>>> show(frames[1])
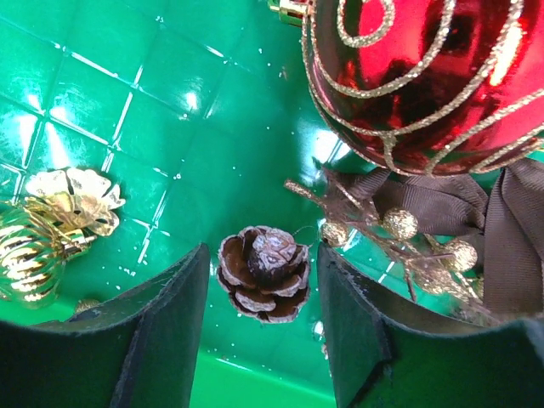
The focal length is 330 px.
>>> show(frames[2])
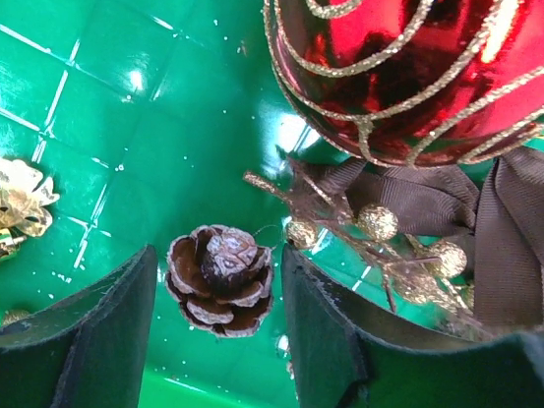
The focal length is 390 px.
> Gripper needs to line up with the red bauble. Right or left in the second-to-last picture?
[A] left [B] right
[B]
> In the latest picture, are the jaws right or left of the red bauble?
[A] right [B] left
[B]
